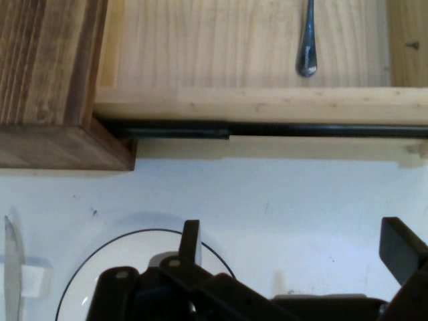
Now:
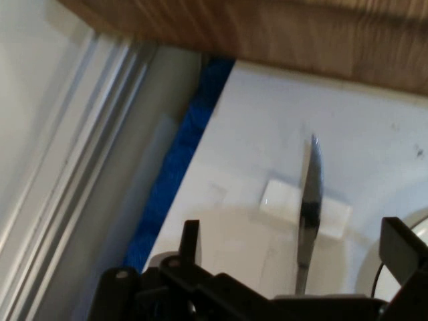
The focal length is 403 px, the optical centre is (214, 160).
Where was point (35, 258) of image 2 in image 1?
out of view
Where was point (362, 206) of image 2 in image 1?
[57, 265]
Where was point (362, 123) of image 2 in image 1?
[52, 199]
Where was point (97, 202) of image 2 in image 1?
out of view
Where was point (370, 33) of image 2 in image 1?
out of view
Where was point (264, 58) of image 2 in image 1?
out of view
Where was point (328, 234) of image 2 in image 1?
[27, 296]
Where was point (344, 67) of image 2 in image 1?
[17, 159]
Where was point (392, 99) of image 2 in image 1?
[72, 176]
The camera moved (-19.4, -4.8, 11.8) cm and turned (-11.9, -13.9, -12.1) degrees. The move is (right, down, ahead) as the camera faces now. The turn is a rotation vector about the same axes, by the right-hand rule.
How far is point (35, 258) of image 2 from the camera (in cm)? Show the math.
In image 1: out of view, so can't triangulate
Depth: about 45.1 cm
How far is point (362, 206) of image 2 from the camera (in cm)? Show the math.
In image 1: (57, 265)
Lens distortion: small
Without the rotation = (57, 265) rotated by (11.9, 13.9, 12.1) degrees = (156, 153)
Parallax in x = 156 - 362 = -206 px
Pixels from centre = 156 - 214 = -58 px
Depth = (focal length * move right - pixels from centre * move ahead) / parallax = (403 * (-19.4) - (-58) * 11.8) / (-206) = (-7818.2 - (-684.4)) / (-206) = -7133.8 / (-206) = 34.6 cm
